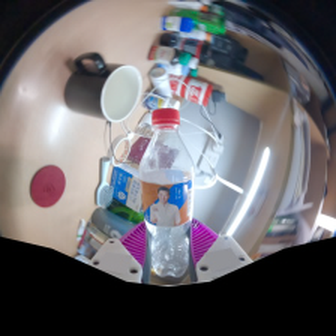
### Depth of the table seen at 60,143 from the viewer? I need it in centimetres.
approximately 17.4cm

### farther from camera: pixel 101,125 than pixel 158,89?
no

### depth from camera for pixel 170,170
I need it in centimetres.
approximately 9.3cm

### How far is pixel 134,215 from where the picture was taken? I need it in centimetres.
approximately 45.6cm

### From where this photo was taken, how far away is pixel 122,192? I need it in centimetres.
approximately 41.5cm

